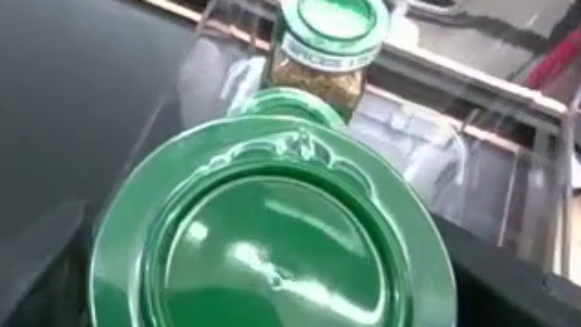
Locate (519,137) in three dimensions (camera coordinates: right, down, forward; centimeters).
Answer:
(13.1, -1.6, 37.3)

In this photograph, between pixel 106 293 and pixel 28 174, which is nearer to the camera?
pixel 106 293

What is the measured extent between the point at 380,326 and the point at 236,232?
0.021 metres

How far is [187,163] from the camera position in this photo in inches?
3.18

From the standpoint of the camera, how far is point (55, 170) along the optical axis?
0.302m

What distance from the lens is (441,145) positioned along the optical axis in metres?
0.363

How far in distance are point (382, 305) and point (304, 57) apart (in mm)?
172

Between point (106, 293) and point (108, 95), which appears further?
point (108, 95)

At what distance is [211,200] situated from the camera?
7.8cm

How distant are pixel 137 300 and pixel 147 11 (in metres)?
0.326

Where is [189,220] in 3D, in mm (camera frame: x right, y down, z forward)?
(-13, 7, 76)

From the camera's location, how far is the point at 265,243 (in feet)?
0.252

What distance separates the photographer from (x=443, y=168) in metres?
0.355

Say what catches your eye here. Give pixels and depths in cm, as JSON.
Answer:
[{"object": "green lid", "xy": [274, 269], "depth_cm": 7.6}]

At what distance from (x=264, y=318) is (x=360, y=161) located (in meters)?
0.025

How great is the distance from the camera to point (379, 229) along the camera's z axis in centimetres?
8.0

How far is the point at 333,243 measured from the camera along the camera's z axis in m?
0.078

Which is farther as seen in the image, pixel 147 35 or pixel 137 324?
pixel 147 35
